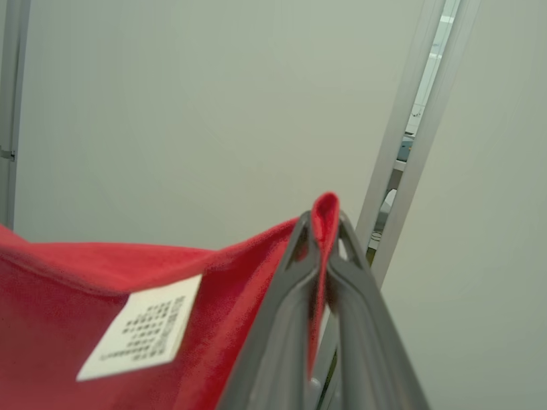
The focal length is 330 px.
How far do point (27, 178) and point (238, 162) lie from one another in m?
0.621

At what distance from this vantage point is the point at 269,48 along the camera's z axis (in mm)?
671

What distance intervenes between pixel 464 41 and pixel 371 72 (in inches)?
6.66

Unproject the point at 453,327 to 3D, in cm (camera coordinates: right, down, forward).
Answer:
(35.0, 23.9, 61.5)

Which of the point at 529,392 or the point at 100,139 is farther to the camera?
the point at 100,139

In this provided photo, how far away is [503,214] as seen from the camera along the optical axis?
1.820 ft

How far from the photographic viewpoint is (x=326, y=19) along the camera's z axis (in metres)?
0.623

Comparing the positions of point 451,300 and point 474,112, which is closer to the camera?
point 474,112

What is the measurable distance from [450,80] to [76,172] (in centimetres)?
89.1

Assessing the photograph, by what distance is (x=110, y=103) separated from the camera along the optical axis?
2.694 feet

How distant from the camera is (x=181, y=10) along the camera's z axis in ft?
2.372

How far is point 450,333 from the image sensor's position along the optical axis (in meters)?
0.620

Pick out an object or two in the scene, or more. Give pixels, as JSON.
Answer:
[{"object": "white care label", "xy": [140, 333]}]

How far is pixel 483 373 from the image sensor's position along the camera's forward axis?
0.604 meters

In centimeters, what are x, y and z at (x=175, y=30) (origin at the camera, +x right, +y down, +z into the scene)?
(-21.3, -38.3, 73.5)

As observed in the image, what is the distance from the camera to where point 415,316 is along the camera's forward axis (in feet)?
2.106

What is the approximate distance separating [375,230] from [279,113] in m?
0.309
